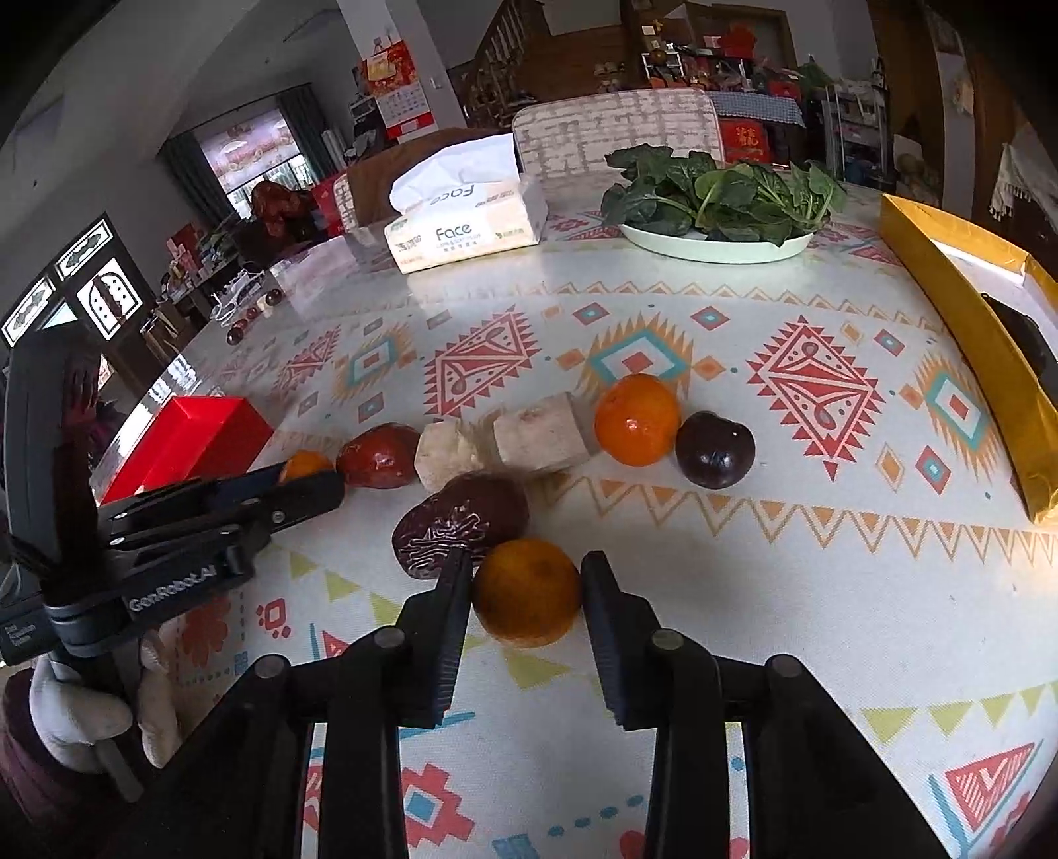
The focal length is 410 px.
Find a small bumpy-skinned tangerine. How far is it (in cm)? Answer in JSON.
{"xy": [637, 415], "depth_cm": 13.4}
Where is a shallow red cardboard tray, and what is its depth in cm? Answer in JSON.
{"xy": [200, 437], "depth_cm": 29.6}
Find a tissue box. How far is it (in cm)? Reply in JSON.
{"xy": [479, 219], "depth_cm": 30.0}
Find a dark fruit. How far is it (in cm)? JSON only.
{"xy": [714, 448], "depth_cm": 12.4}
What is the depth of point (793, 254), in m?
0.216
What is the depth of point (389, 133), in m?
1.893
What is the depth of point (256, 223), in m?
2.541
